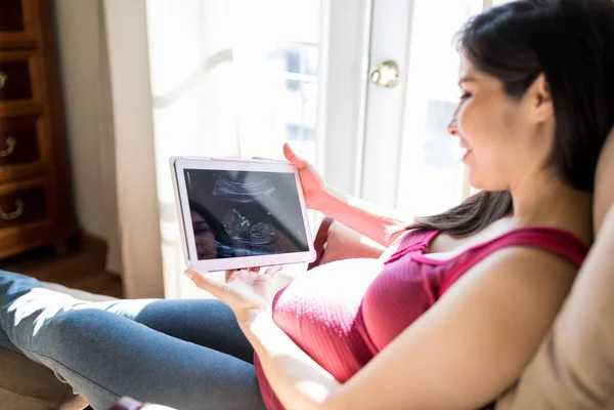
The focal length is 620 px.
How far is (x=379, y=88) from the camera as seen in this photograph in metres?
1.57

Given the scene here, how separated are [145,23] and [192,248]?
1.06 m

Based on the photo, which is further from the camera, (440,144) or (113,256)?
(113,256)

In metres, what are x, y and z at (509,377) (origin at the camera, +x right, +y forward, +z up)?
(0.22, 0.68, -0.19)

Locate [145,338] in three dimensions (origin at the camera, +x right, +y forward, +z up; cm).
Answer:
(-26, 100, -22)

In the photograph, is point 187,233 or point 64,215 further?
point 64,215

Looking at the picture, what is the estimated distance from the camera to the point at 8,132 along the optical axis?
7.12 ft

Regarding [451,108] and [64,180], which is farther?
[64,180]

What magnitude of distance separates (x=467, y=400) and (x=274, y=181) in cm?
58

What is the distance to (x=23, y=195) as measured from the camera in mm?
2287

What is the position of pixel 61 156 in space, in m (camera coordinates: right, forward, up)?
(-0.93, 2.36, 0.19)

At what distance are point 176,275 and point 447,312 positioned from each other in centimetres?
133

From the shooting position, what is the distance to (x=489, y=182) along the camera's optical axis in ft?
2.77

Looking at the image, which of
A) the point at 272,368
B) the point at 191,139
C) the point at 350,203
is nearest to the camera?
the point at 272,368

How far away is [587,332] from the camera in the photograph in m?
0.59

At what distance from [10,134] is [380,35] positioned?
1392 mm

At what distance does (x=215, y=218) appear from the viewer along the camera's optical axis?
1.05m

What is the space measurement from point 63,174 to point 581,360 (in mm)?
2179

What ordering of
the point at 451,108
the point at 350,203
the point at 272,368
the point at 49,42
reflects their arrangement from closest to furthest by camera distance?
the point at 272,368
the point at 350,203
the point at 451,108
the point at 49,42

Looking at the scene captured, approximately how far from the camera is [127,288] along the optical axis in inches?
82.0

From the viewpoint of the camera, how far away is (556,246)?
0.69 m

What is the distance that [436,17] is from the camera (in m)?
1.47

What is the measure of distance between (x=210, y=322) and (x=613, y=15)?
2.74ft
